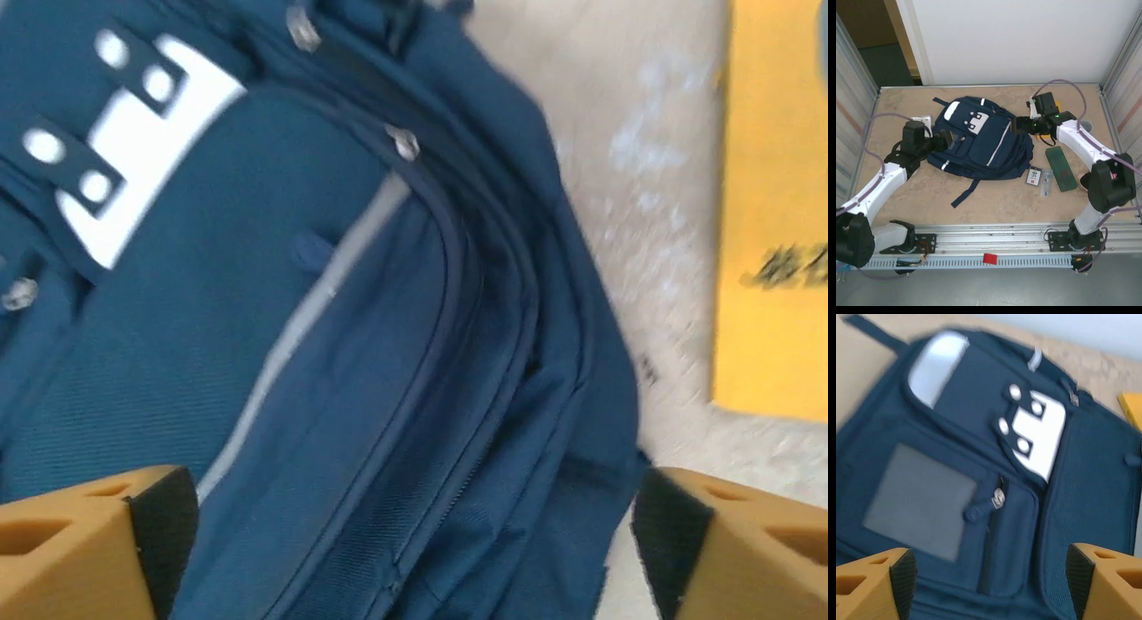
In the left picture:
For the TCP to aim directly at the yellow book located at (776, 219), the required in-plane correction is 14.0 cm right and 1.4 cm up.
